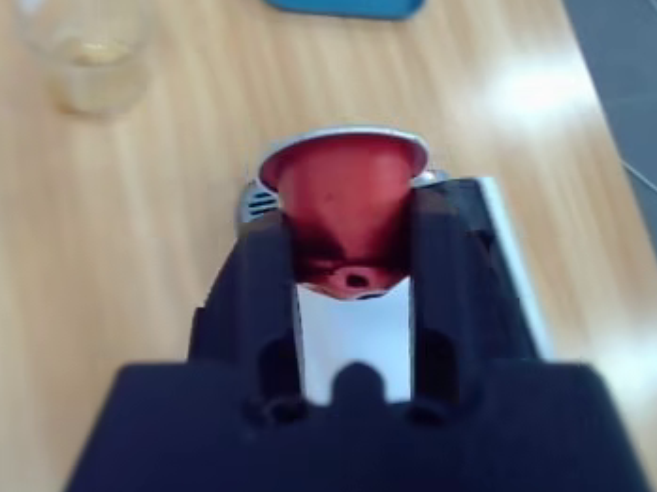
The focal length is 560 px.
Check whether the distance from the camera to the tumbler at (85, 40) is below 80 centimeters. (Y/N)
Y
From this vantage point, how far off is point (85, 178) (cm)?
39.9
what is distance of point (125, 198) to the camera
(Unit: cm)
40.4
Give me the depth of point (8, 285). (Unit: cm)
36.9
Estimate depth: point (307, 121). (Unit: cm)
46.4
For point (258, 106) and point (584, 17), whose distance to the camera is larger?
point (584, 17)
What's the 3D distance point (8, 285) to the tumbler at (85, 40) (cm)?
18.5
